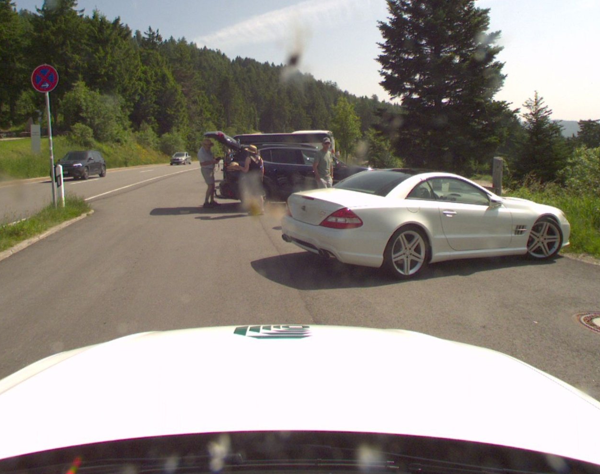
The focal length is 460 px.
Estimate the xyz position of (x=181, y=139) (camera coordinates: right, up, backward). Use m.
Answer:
(-18.87, 15.10, -70.90)

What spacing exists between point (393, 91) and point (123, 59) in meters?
46.8

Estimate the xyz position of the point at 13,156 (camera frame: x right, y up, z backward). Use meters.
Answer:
(-21.94, 5.96, -33.41)

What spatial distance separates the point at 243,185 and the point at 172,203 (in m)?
2.49

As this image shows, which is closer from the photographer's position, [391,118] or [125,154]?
[391,118]

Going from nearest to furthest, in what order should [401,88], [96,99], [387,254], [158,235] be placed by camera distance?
[387,254], [158,235], [401,88], [96,99]

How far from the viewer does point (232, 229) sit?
8.84m

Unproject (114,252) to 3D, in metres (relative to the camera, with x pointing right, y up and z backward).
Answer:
(-2.77, -0.23, -6.86)

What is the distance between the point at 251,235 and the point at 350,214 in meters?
3.00

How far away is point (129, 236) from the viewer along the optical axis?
8.16m

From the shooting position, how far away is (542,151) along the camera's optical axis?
91.6ft

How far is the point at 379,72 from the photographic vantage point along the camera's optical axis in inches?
763

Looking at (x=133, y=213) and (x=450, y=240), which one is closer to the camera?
(x=450, y=240)

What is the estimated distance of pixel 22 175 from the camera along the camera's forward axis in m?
28.1

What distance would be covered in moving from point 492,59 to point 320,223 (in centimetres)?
1578

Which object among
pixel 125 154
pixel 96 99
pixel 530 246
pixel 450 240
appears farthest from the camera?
pixel 125 154

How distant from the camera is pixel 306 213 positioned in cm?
615

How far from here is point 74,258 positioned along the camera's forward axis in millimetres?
6514

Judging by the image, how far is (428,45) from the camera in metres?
18.8

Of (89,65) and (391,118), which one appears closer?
(391,118)

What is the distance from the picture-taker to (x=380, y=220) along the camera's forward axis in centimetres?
569

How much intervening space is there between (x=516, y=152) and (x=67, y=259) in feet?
92.4

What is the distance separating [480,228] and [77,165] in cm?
2283
